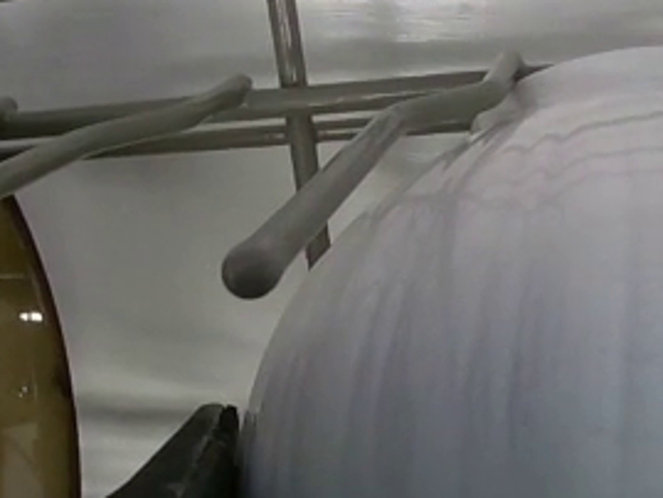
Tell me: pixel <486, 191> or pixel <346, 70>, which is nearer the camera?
pixel <486, 191>
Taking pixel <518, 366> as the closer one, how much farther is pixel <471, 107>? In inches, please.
1.7
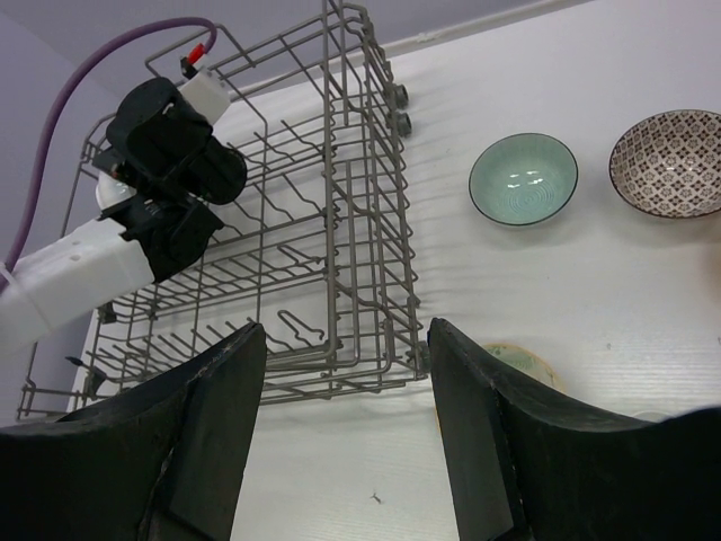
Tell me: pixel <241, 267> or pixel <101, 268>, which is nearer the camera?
pixel <101, 268>
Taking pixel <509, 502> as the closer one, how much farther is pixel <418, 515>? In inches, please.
15.2
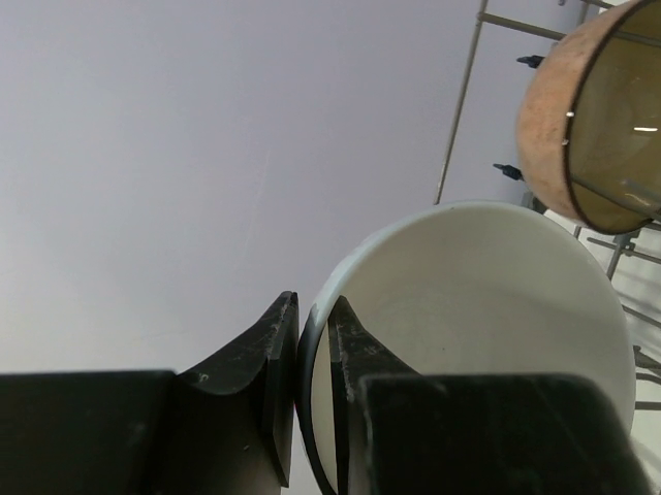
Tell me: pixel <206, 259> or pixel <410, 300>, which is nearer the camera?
pixel <410, 300>
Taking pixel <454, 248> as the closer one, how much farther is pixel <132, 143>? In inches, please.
10.3
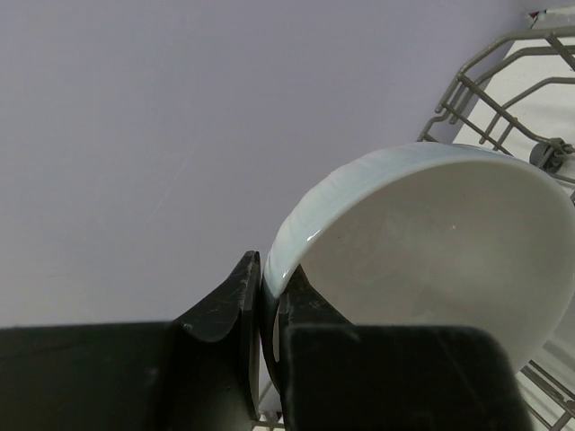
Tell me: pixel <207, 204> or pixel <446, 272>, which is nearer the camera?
pixel <446, 272>
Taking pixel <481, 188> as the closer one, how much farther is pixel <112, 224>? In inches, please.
11.3
